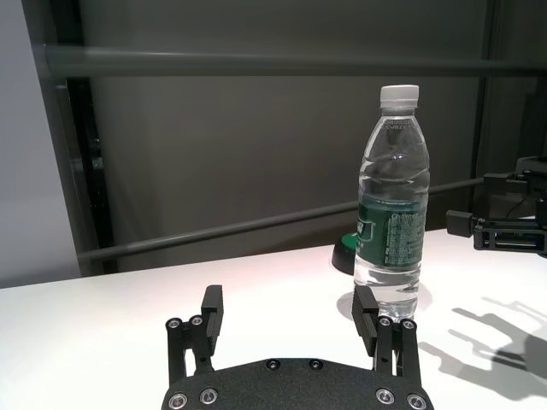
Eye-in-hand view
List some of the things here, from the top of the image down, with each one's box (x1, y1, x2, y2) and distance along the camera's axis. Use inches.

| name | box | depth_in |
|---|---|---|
| clear plastic water bottle | [354, 85, 430, 322] | 11.3 |
| green and black button | [332, 232, 357, 275] | 17.5 |

